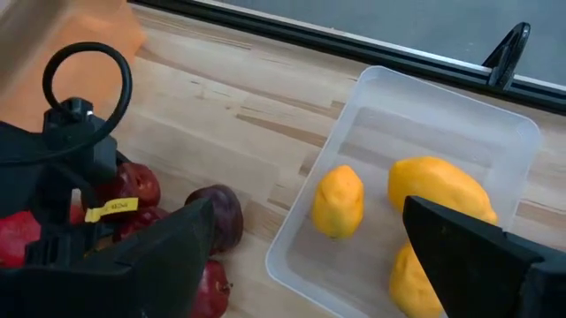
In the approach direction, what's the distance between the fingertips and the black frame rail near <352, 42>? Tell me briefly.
Around 34.2cm to go.
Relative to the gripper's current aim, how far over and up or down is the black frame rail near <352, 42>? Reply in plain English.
Needs 8.0cm to the right and 6.9cm up to point at the black frame rail near <352, 42>.
